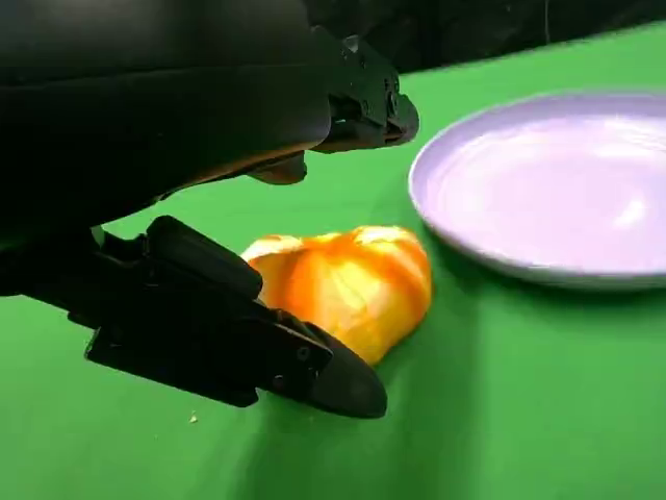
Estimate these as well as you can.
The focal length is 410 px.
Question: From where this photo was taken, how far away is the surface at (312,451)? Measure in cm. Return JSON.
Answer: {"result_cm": 16.7}

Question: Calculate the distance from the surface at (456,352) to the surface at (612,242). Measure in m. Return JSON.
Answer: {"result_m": 0.108}

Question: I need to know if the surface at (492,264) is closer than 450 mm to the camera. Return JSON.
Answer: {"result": true}

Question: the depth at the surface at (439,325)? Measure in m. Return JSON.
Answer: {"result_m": 0.203}

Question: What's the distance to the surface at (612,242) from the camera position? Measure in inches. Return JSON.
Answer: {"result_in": 8.5}

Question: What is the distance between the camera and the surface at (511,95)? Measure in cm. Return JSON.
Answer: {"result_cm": 45.2}

